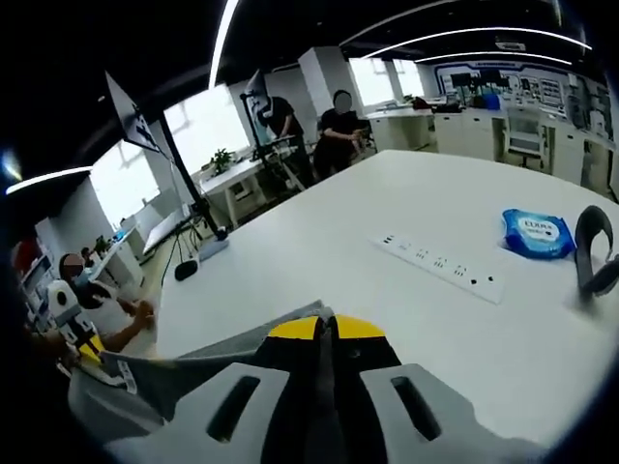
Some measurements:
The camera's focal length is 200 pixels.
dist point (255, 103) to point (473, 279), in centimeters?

200.3 centimeters

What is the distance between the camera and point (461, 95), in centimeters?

348.3 centimeters

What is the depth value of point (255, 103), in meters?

1.594 meters

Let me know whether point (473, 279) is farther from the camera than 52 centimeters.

No

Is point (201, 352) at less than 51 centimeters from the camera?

Yes

